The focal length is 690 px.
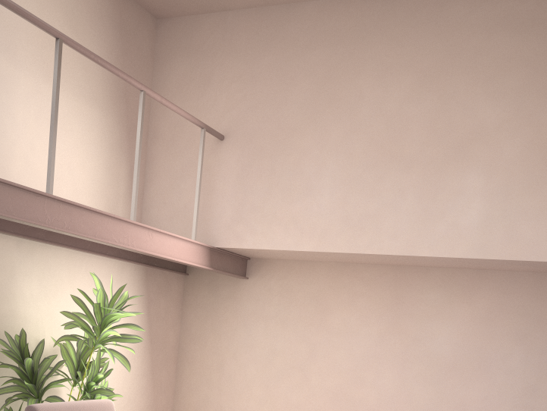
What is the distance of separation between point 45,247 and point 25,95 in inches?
42.6

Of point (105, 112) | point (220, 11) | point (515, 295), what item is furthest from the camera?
point (220, 11)

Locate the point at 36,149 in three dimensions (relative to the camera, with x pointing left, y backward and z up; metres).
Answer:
(1.79, -5.50, 0.41)

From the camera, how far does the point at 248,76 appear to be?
6484 millimetres

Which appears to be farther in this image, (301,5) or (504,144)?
(301,5)

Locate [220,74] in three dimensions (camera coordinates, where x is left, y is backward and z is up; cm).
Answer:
(47, -661, 110)

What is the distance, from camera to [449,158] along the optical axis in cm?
559

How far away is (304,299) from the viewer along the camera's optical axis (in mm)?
6570

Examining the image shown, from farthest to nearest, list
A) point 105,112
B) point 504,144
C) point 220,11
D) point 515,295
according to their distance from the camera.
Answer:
1. point 220,11
2. point 105,112
3. point 515,295
4. point 504,144

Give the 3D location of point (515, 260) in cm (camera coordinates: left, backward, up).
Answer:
(-180, -522, -40)

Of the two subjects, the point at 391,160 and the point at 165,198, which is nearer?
the point at 391,160

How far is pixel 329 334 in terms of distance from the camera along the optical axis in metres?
6.39

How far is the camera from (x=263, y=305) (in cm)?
673

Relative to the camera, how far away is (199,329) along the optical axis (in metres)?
6.98

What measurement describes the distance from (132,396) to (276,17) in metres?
3.54

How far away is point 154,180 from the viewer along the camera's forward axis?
6706 millimetres

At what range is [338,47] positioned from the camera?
6.18 m

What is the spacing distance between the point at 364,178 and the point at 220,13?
205 cm

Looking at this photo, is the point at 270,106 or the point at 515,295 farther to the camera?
the point at 270,106

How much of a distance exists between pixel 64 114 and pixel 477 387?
405cm

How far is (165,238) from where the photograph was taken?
5.61 m

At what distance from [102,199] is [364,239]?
7.49ft

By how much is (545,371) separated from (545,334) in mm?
299
